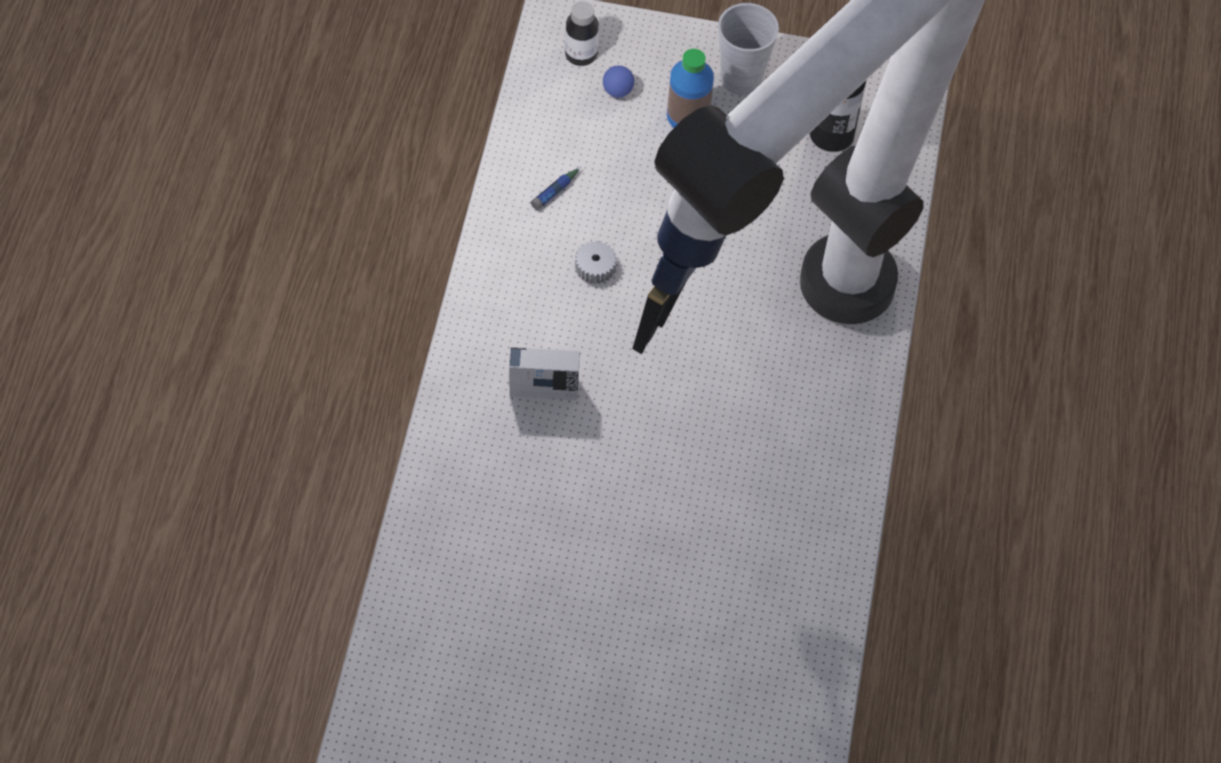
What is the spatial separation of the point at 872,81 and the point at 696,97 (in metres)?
0.27

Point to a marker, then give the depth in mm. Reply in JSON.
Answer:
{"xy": [553, 189], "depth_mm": 2906}

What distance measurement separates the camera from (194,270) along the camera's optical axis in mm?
3578

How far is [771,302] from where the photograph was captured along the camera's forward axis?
9.350 ft

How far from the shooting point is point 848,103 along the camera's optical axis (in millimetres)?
2878

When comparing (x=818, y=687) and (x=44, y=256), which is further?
(x=44, y=256)

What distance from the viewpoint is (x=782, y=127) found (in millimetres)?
2319

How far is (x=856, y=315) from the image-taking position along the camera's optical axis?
281.5 centimetres

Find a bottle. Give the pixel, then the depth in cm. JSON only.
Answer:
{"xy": [689, 86], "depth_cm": 289.8}

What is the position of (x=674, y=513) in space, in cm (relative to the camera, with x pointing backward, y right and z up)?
(-269.8, 7.7, -15.8)

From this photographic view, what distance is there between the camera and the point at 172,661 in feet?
10.66

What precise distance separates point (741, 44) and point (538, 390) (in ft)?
1.92

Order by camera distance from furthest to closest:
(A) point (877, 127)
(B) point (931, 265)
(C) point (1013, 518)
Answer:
(B) point (931, 265)
(C) point (1013, 518)
(A) point (877, 127)

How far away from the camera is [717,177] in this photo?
7.542 feet

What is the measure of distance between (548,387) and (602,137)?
40.1 cm

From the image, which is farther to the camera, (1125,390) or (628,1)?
(628,1)

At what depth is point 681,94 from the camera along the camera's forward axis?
2.91m

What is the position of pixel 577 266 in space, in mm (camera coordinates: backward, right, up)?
(-2849, -41, 145)

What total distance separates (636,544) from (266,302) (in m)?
1.09
